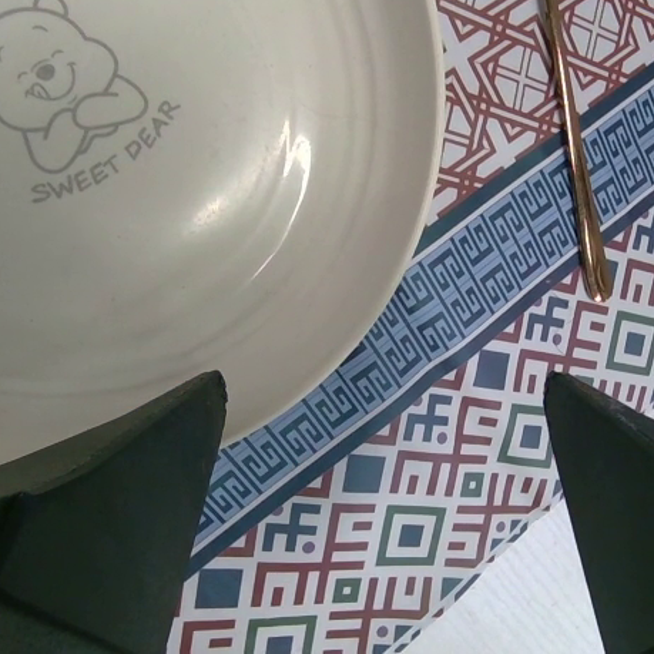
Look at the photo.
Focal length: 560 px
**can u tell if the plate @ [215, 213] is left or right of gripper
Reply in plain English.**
Easy: left.

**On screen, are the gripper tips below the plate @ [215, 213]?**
Yes.

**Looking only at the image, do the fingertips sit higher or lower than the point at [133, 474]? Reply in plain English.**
In the image, the fingertips appear higher than the point at [133, 474].

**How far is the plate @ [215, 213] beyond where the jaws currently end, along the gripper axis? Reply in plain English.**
Looks like 4.9 cm.

